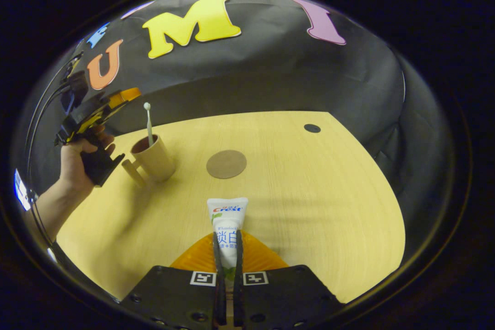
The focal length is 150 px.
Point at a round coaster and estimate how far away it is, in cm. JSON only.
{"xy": [226, 164], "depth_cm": 33.1}
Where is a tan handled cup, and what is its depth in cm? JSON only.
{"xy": [154, 158], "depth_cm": 28.0}
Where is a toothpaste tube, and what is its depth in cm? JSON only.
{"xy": [226, 222], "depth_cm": 14.0}
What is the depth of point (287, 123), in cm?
42.0
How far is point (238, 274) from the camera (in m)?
0.065
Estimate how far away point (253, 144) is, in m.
0.366
